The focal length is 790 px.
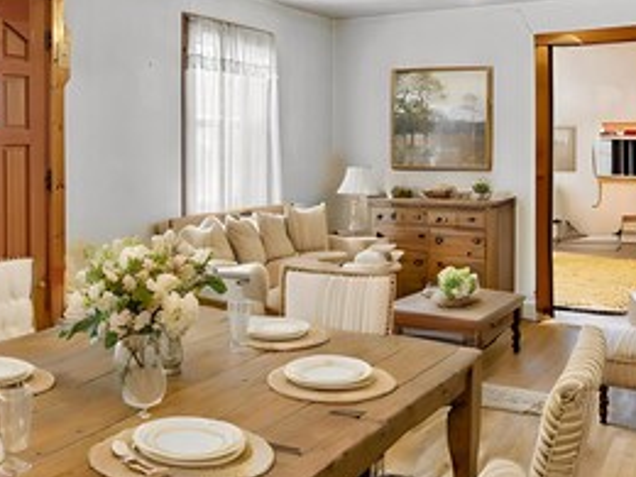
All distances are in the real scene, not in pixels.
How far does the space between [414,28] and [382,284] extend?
4660mm

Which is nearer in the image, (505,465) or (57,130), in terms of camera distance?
(505,465)

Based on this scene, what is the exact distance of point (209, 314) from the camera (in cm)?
299

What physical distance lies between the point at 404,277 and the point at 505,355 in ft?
4.62

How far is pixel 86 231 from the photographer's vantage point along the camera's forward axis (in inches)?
182

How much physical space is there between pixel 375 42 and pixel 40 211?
4068 millimetres

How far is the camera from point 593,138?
11353 millimetres

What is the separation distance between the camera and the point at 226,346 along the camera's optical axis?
2.48 metres

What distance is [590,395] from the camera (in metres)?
1.71

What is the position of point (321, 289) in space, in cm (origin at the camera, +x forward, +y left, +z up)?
(303, 0, -19)

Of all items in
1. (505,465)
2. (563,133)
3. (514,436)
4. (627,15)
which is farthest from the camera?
(563,133)

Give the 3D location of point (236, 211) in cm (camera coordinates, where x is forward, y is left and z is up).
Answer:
(587, 63, 21)

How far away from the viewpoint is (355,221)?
23.4 ft

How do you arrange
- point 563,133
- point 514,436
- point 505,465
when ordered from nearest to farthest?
1. point 505,465
2. point 514,436
3. point 563,133

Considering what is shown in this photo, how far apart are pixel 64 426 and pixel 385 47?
600cm

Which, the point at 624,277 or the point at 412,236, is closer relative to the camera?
the point at 412,236

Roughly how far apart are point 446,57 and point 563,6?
39.0 inches

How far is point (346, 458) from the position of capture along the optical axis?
169 centimetres

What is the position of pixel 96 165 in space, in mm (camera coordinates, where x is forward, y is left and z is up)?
(4691, 1363, 451)

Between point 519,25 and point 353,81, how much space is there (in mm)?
1521

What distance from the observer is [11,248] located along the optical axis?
3970 mm

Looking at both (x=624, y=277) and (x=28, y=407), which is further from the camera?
(x=624, y=277)

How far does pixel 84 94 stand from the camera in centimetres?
458
